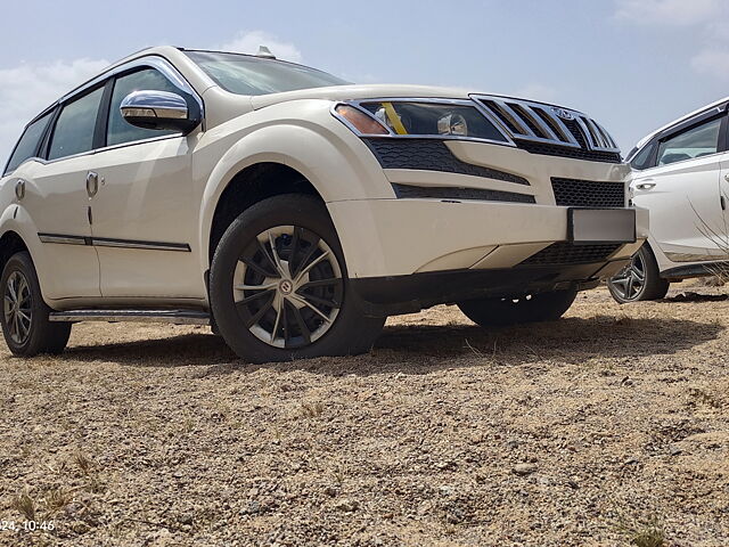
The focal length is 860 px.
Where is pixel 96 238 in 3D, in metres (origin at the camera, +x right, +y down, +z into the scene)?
(-1.61, -0.21, 5.17)

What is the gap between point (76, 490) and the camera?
7.89 feet

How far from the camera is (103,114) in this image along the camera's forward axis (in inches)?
217

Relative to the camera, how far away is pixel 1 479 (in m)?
2.57

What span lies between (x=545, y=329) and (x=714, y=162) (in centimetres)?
276

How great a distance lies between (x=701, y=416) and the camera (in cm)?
273

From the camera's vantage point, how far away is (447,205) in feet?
12.3

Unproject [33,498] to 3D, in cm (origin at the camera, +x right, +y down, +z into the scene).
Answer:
(-91, 62, 238)

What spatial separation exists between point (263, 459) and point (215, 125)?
236 cm

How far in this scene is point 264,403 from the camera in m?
3.24

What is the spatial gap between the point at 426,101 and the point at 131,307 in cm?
225

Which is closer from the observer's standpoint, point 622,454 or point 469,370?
point 622,454

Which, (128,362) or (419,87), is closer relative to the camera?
(419,87)

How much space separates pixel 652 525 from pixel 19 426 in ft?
7.43

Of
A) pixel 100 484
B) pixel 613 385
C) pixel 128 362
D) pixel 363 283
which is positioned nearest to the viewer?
pixel 100 484

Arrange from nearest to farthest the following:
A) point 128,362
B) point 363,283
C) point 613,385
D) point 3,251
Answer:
point 613,385 → point 363,283 → point 128,362 → point 3,251

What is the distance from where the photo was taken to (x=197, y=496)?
236cm

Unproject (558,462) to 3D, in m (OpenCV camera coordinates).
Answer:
(0.55, 0.53, 2.43)

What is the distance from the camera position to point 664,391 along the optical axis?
10.0ft

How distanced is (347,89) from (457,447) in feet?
6.72

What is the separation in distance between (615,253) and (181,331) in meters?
5.22

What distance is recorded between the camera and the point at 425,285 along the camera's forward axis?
3.87 m

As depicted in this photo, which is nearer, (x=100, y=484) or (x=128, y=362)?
(x=100, y=484)
